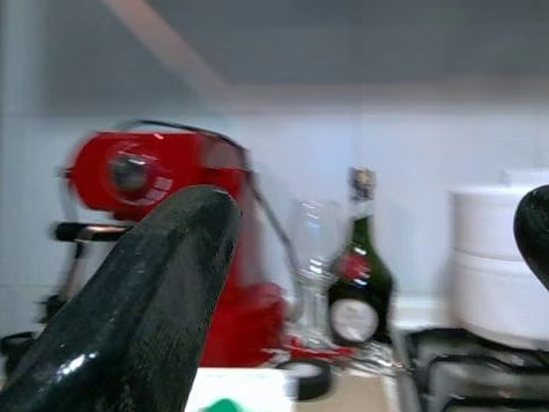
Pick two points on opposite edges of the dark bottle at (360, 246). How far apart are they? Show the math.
Actual size ≈ 22.7 cm
Edge pixels: (360, 169), (360, 344)
Size in the image = 344 - 169 = 175 px
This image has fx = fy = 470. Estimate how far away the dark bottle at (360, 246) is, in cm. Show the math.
Depth = focal length * actual size / size in the image = 470 * 22.7 / 175 = 61.0 cm
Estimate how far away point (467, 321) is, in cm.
52.4
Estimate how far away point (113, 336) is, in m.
0.056
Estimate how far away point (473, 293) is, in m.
0.516
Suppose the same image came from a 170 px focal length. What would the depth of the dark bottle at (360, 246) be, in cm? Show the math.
Depth = focal length * actual size / size in the image = 170 * 22.7 / 175 = 22.1 cm
